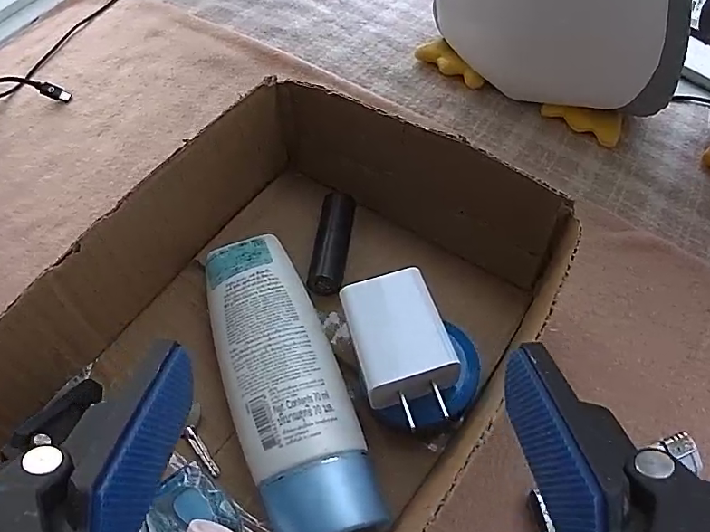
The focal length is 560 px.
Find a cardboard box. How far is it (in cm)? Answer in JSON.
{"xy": [492, 239], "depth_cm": 25.7}
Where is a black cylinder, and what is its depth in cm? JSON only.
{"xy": [336, 214], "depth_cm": 27.3}
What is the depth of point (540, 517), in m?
0.194
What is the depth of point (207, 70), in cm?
38.6
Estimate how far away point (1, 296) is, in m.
0.268
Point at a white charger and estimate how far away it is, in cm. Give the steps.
Location: (401, 341)
Endpoints: (358, 363), (449, 337)
Apparent size = √((449 − 358)² + (363 − 337)²) = 95 px
Physical size ≈ 3.5 cm
Depth = focal length × physical size ÷ apparent size = 560 × 3.5 ÷ 95 = 20.6 cm
